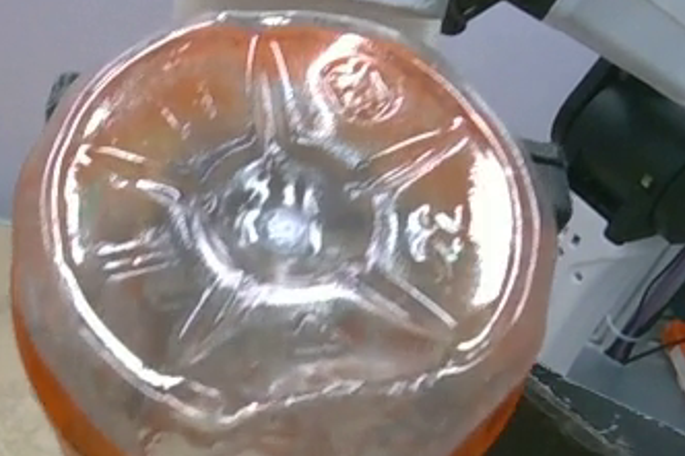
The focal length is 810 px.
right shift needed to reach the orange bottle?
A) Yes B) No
A) Yes
